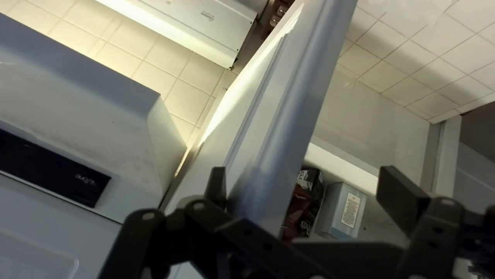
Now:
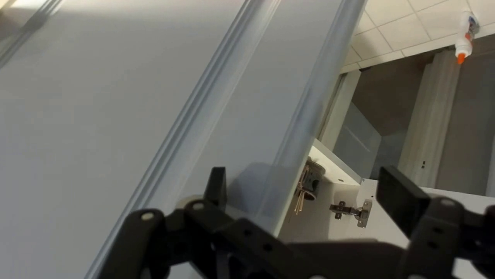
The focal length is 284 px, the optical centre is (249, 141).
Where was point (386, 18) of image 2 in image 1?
[475, 65]
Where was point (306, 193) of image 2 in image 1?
hidden
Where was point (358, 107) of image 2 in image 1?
[467, 145]
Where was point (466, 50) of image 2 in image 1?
out of view
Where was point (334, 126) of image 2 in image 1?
[447, 176]
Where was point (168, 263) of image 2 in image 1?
on the gripper
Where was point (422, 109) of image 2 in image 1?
out of view
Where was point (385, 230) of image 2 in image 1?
out of view
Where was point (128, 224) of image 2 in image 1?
on the gripper
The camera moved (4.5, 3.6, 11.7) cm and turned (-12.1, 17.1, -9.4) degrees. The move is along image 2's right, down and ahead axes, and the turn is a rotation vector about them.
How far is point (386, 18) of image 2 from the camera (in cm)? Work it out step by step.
In image 1: (475, 65)
Lens distortion: small
Without the rotation = (475, 65) rotated by (12.1, -17.1, 9.4) degrees = (382, 44)
Shift in y = 44 - 18 = 26 px
Pixels from centre = 44 - 141 = -97 px
Depth = (focal length · move down - pixels from centre · move ahead) / shift = (284 · 3.6 - (-97) · 11.7) / 26 = (1022.4 - (-1134.9)) / 26 = 2157.3 / 26 = 83.0 cm
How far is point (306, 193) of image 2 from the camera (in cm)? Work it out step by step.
In image 1: hidden, so can't triangulate
Depth by eye ≈ 69.9 cm
